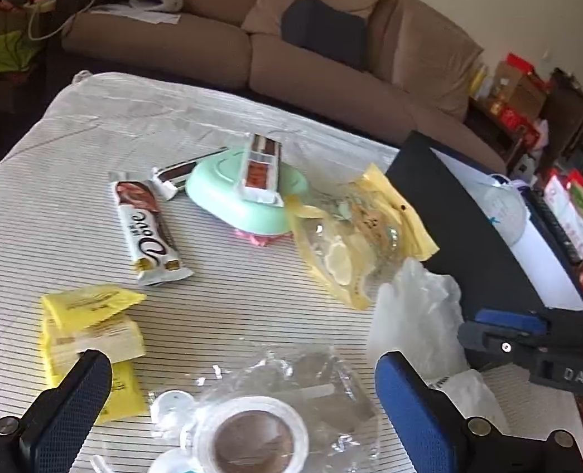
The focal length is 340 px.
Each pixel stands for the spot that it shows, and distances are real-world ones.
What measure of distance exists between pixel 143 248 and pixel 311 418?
18.8 cm

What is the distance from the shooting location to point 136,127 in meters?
0.403

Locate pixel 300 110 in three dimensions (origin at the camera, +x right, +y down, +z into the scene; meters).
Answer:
(0.039, -0.410, 1.074)

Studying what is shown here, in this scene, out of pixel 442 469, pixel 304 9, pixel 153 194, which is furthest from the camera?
pixel 304 9

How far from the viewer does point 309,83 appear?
40.93 inches

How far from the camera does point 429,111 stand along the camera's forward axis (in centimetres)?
137.1

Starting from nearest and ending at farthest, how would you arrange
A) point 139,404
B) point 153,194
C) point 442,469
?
point 442,469 < point 139,404 < point 153,194

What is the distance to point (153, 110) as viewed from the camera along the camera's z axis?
0.449 m

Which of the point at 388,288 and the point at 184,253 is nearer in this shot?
the point at 184,253

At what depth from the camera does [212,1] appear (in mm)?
1173

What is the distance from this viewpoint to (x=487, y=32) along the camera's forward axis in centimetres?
167.2

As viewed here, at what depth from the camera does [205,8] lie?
1.181 metres

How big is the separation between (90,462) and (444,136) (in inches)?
58.04

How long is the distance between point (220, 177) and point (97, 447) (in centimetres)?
26.1

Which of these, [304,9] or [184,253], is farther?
[304,9]

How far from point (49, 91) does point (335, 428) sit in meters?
1.269

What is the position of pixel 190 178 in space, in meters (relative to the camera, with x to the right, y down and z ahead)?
(-0.102, -0.061, 0.338)

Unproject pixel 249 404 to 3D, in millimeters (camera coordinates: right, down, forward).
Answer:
(-19, 86, 160)

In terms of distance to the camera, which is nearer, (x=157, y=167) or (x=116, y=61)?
(x=157, y=167)

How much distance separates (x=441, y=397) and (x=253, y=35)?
140.7 centimetres

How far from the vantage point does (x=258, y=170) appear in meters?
0.334

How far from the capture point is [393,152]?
0.661 metres

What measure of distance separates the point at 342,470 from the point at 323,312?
5.97 inches
